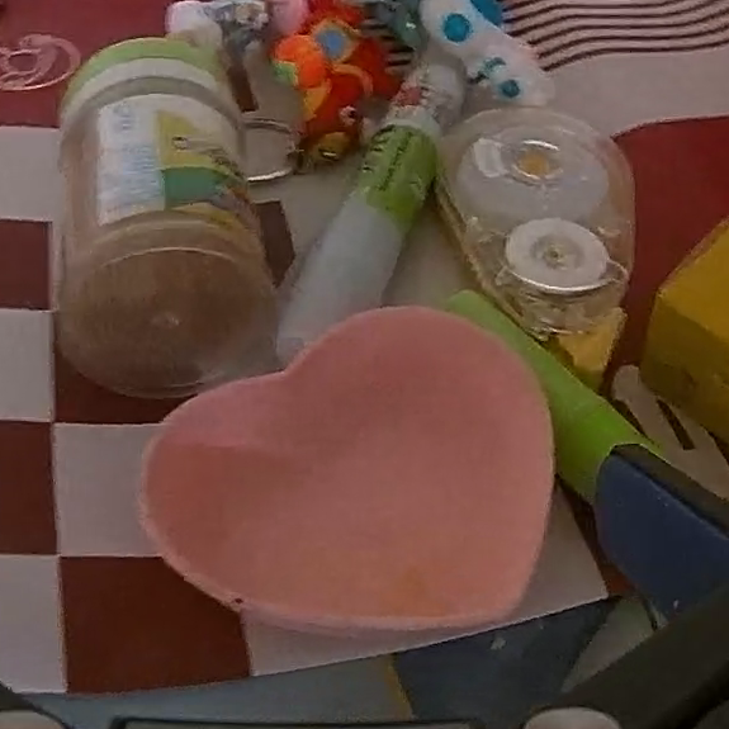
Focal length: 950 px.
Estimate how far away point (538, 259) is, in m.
0.210
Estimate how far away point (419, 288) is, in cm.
21.8
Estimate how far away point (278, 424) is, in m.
0.164
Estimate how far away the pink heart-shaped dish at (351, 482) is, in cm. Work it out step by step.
Physical size ≈ 7.1 cm
Edges: (142, 470), (554, 470)
Apparent size = 554 - 142 = 412 px
Depth = focal length · physical size / apparent size = 950 · 7.1 / 412 = 16.4 cm
